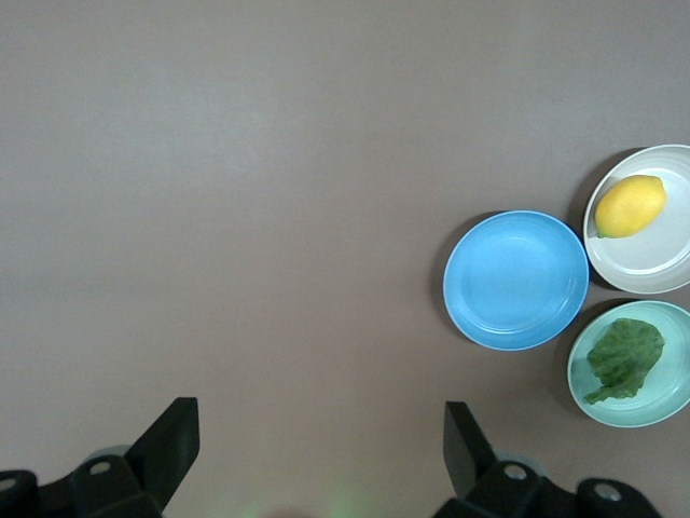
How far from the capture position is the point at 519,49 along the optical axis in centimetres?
52.6

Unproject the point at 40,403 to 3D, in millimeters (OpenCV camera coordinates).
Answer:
(-481, 217, 646)

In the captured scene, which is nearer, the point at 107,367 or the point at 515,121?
the point at 515,121

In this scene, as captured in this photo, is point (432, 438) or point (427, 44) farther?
point (432, 438)

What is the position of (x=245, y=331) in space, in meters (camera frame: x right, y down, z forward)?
(-0.152, 0.100, 0.616)

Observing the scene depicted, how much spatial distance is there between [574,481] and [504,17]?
27.24 inches

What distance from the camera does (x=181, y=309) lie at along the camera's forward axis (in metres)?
0.609

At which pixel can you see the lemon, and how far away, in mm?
(630, 205), 504 mm

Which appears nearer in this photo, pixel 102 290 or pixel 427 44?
pixel 427 44

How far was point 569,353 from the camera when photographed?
0.614 meters

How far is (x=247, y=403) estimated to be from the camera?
64.2cm

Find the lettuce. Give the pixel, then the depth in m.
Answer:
(622, 355), 0.599 m

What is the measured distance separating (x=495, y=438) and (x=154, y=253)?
0.584 m

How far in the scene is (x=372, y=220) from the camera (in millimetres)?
577

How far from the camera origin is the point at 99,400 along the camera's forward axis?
64.4cm

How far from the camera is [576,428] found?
64.2 cm

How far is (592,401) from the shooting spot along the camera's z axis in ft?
2.013

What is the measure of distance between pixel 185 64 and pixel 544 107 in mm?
468

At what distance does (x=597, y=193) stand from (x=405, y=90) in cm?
29.0

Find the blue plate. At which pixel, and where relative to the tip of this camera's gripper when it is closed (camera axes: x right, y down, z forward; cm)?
(519, 277), offset (25.0, -4.2, 42.1)
